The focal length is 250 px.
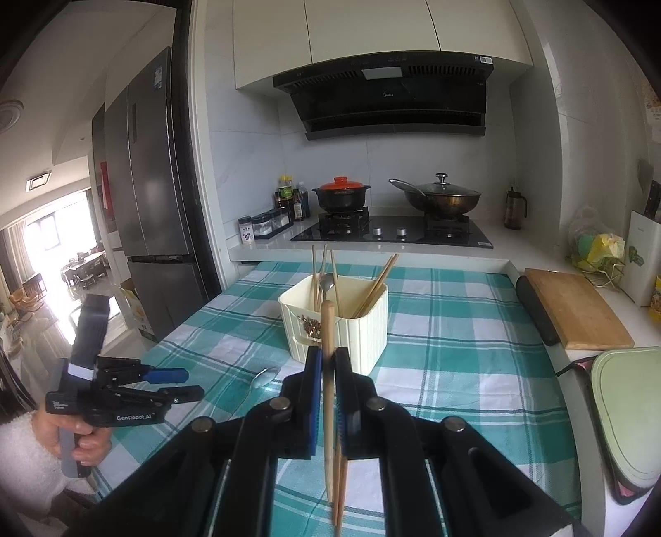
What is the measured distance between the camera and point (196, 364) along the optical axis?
466 mm

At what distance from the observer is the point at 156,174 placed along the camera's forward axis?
0.892 meters

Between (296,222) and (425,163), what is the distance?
2.383 ft

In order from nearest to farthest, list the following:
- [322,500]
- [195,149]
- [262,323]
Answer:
[322,500], [262,323], [195,149]

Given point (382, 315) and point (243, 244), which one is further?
point (243, 244)

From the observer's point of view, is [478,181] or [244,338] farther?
[478,181]

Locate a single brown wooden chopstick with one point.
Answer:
(329, 330)

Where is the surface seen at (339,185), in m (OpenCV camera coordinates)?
(0.053, -0.416, 0.993)

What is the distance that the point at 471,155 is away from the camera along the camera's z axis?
3.198ft

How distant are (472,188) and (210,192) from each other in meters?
1.190

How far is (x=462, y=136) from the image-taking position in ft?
3.114

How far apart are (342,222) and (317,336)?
2.426 ft

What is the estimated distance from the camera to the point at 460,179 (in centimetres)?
105.0

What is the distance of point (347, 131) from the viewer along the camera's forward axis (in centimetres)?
106.7

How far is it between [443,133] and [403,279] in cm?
84.8

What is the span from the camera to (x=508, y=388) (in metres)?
0.314

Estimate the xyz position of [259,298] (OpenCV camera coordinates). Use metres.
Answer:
(-0.188, 0.037, 0.700)

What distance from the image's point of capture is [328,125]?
107.2 cm
